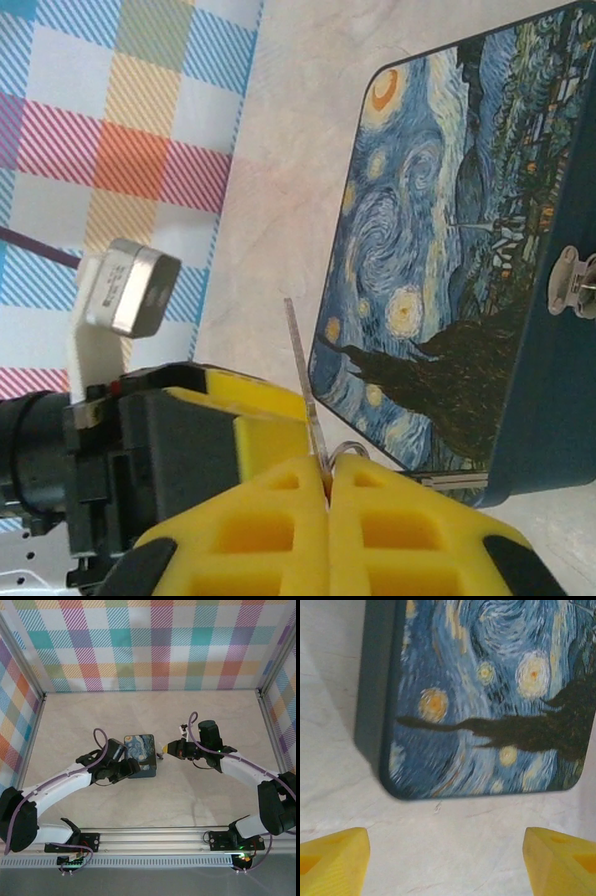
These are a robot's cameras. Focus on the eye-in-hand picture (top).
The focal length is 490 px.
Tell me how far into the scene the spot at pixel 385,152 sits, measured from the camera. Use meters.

0.230

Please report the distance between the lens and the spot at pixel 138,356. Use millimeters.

754

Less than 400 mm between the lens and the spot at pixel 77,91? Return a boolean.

false

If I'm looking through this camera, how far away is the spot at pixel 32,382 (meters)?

0.699

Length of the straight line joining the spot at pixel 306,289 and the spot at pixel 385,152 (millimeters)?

225

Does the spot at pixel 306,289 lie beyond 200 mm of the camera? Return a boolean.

true

